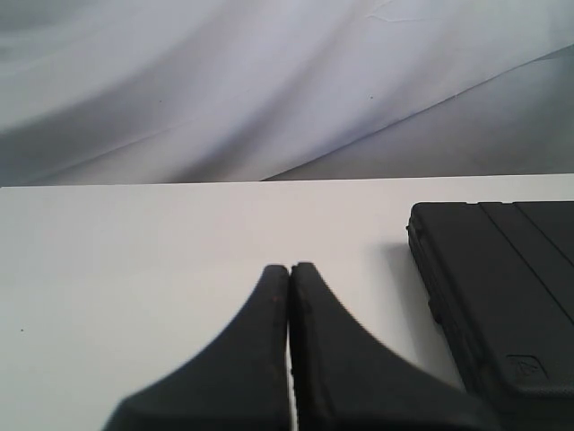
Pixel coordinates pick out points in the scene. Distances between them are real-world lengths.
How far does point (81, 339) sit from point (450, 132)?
82.7 cm

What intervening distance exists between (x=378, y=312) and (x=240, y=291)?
0.460 ft

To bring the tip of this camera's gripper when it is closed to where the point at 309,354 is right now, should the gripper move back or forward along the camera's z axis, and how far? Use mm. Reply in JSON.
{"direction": "back", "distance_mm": 44}

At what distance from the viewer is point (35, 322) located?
42.7 cm

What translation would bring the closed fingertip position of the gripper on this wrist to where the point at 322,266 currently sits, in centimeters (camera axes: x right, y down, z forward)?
(4.0, 4.7, 37.4)

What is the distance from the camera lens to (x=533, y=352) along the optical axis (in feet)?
1.00

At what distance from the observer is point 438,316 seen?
40.4cm

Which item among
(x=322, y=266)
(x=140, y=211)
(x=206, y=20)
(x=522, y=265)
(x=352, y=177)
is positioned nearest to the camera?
(x=522, y=265)

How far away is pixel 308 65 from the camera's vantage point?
0.90 m

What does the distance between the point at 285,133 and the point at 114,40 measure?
0.39 m

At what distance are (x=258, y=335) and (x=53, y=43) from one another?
99.2 cm

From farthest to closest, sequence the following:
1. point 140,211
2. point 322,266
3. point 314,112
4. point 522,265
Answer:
1. point 314,112
2. point 140,211
3. point 322,266
4. point 522,265

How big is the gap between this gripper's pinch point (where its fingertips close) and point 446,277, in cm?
30.7

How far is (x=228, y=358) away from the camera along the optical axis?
0.232ft

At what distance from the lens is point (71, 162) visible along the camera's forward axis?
0.98m

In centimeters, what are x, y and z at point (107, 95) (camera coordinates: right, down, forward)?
(-36.6, -20.5, 91.4)

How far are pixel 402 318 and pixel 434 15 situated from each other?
679 millimetres

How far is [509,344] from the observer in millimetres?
311

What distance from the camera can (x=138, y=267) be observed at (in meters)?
0.51

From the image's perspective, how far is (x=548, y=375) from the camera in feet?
0.93

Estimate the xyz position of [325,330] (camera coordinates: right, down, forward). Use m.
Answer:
(0.007, 0.025, 0.081)

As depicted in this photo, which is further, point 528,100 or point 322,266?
point 528,100

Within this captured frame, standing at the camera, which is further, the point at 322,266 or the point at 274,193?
the point at 274,193

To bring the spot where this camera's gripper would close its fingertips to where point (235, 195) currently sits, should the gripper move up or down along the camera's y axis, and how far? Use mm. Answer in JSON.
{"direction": "up", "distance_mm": 32}

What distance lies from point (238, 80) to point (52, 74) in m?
0.38

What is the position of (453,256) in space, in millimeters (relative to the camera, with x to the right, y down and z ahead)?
(155, 56, 409)

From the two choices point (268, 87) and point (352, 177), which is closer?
point (268, 87)
